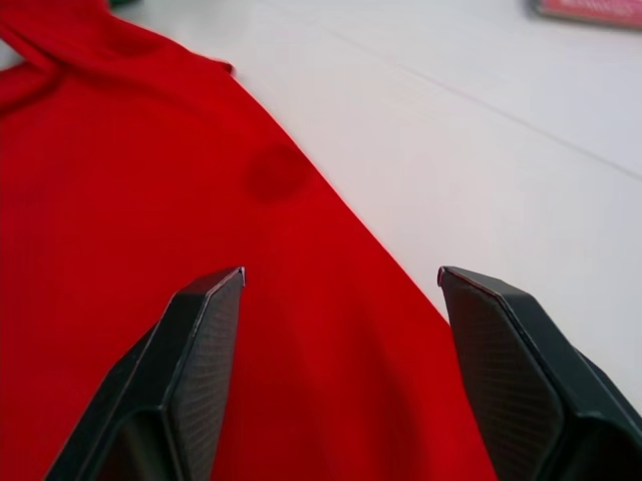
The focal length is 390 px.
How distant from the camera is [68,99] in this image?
260 mm

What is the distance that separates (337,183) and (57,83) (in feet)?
0.698

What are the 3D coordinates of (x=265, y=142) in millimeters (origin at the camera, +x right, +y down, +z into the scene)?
(-32, -55, 229)

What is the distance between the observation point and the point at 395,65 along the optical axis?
27.3 cm

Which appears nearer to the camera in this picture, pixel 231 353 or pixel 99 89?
pixel 231 353

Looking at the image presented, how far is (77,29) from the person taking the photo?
0.283 m

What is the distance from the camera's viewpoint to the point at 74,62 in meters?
0.268

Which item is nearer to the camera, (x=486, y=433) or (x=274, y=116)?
(x=486, y=433)

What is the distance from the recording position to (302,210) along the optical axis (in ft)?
0.645

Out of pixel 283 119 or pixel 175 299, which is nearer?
pixel 175 299

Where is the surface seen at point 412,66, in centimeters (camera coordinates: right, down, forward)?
(6.3, -11.8, 27.0)

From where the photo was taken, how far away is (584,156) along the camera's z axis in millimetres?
207

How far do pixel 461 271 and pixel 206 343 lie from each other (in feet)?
0.201

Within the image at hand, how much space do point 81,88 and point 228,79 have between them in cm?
10.1

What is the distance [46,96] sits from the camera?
26.3 centimetres

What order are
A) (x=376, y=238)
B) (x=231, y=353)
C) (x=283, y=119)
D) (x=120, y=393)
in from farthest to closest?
(x=283, y=119)
(x=376, y=238)
(x=231, y=353)
(x=120, y=393)

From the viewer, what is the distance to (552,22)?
0.286m

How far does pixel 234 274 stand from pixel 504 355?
0.060 m

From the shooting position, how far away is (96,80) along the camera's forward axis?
10.48 inches

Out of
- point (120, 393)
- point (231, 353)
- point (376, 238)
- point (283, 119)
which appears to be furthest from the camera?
point (283, 119)

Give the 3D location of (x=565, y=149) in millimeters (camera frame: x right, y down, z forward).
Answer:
(133, -48, 211)

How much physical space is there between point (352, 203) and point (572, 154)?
0.400 feet
